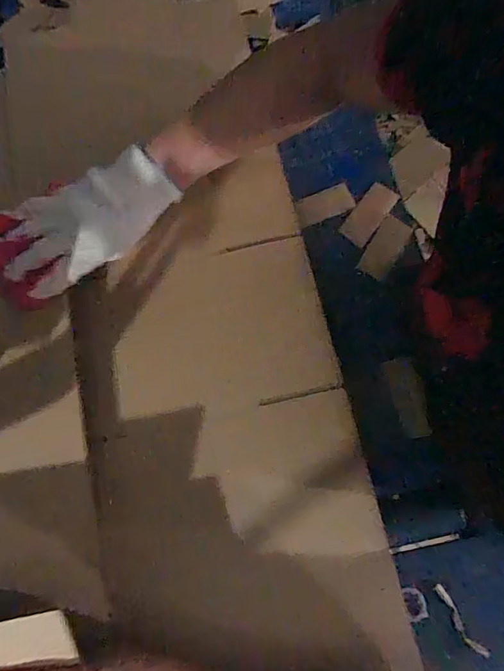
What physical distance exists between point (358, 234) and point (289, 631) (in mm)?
390

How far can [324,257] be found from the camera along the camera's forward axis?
49.6 centimetres

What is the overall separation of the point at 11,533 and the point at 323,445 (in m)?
0.264

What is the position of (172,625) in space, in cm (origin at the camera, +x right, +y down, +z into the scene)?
(-5.9, 21.5, 32.8)

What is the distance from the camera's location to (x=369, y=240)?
50.1cm

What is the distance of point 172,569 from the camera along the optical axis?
346mm

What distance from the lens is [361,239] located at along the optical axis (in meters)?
0.502

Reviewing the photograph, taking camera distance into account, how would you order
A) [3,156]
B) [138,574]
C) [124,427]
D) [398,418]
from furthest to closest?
1. [3,156]
2. [398,418]
3. [124,427]
4. [138,574]

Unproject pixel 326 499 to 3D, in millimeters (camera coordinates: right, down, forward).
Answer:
(64, 140, 379)

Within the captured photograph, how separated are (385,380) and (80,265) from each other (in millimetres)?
321

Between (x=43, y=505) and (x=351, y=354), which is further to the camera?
(x=351, y=354)

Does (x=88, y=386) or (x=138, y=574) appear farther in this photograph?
(x=88, y=386)

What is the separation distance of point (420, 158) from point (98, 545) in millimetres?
489

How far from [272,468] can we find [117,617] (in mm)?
160

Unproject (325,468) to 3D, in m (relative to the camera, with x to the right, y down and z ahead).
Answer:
(0.064, 0.116, 0.387)

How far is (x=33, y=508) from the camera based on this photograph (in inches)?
14.02

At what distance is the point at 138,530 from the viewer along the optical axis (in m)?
0.356

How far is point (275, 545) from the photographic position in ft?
1.199

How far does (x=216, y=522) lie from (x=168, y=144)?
33.2 cm

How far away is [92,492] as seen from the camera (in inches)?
14.28

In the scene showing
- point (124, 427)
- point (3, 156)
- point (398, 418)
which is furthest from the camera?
point (3, 156)

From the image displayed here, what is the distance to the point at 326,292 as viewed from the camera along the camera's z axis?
49.0cm

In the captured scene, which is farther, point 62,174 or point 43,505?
point 62,174
